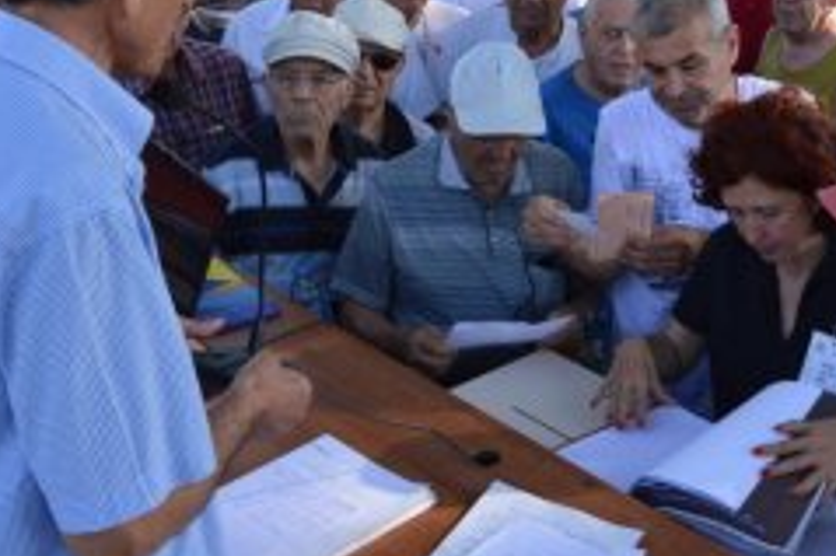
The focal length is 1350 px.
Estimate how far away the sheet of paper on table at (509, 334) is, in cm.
301.6
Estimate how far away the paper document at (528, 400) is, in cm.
271.3
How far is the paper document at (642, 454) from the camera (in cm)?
248.1
